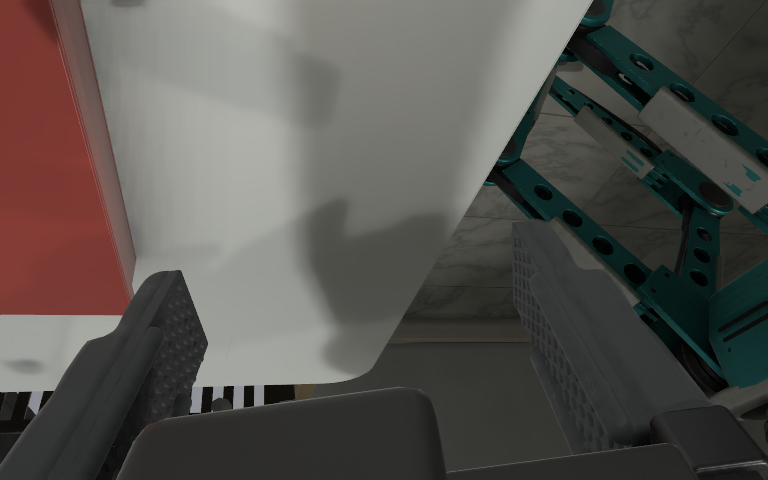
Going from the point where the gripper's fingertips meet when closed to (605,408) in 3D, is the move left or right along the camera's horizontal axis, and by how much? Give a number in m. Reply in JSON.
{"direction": "right", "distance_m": 0.047}

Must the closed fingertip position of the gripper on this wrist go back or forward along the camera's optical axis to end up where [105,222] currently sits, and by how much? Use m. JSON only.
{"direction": "forward", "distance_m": 0.042}

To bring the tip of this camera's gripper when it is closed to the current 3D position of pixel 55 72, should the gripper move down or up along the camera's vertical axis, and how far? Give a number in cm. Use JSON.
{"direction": "up", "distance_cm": 6.0}

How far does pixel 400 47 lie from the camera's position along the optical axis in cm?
18.9

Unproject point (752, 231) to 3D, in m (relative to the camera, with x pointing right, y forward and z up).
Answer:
(1.264, 1.810, 0.029)

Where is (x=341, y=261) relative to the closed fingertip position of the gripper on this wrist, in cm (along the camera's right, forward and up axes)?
(-1.5, 14.4, 0.1)

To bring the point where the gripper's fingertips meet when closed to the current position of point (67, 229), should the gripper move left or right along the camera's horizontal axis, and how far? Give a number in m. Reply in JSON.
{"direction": "left", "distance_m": 0.111}

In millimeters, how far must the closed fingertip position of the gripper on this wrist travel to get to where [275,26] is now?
91

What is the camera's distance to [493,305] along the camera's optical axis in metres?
2.05

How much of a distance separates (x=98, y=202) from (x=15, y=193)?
0.084 feet

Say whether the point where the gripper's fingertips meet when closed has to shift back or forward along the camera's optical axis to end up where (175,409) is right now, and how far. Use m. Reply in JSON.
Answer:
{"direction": "back", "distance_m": 0.024}

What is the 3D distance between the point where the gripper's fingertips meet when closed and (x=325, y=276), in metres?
0.16

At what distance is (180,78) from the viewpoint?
0.620 ft

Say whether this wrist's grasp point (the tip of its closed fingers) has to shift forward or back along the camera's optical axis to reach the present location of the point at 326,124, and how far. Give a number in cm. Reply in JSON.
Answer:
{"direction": "forward", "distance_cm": 5.7}

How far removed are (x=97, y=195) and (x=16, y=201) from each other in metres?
0.03

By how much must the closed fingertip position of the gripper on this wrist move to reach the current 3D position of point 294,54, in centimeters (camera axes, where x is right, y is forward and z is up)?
(-2.2, 2.9, 7.9)

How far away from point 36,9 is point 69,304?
155 mm

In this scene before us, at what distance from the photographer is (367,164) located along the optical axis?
0.24 m

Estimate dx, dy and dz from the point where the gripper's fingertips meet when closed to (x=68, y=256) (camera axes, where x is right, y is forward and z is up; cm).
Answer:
(-11.9, 5.6, 0.7)

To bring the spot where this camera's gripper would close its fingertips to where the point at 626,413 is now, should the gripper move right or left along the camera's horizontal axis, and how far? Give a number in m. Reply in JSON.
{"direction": "right", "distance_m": 0.049}
